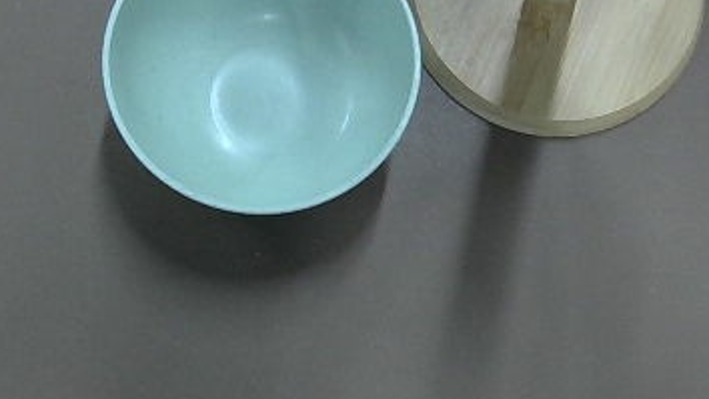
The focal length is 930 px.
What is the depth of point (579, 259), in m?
0.439
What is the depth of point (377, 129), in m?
0.406
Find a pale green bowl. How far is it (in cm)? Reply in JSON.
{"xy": [261, 45], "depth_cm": 43.9}
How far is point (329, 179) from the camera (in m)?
0.405
